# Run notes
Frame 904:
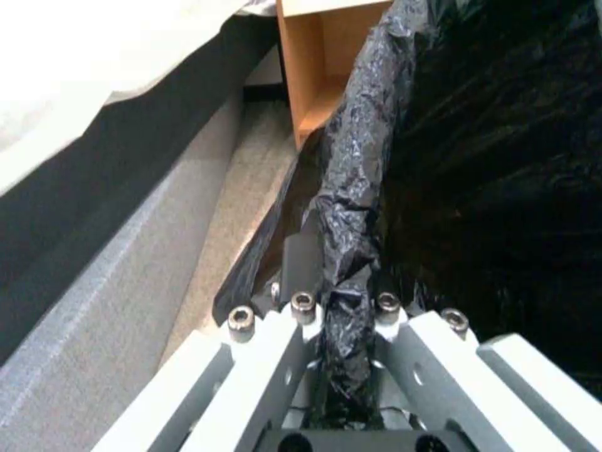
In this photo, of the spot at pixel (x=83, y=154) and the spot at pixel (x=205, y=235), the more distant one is the spot at pixel (x=205, y=235).
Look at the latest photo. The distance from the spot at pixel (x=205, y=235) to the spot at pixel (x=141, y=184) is 236 millimeters.
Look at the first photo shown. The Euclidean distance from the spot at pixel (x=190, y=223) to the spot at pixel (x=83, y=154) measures 260 millimeters.
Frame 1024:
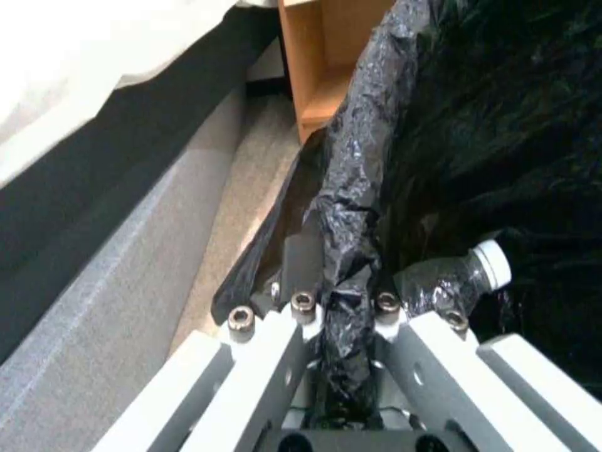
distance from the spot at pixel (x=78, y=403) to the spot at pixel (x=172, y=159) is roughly 281 millimeters
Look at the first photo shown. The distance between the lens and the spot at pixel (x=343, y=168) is 114 millimeters.
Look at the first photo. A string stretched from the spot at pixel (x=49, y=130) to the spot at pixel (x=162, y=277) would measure 247 millimeters.
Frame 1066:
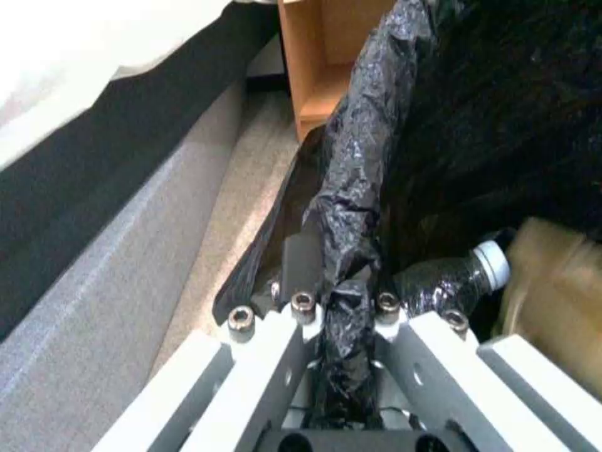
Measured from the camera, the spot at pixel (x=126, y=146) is 412 millimeters away.
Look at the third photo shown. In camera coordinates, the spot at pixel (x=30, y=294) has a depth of 318 millimeters.
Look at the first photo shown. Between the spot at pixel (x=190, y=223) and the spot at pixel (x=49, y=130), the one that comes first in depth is the spot at pixel (x=49, y=130).
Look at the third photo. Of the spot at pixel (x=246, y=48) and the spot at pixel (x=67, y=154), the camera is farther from the spot at pixel (x=246, y=48).
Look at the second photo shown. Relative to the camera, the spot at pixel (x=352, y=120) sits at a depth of 119 millimeters.
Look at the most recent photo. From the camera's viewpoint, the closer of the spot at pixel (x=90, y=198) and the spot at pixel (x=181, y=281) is the spot at pixel (x=90, y=198).
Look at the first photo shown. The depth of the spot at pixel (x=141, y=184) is 435 millimeters.
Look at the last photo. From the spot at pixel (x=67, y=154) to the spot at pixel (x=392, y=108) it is 358 millimeters.
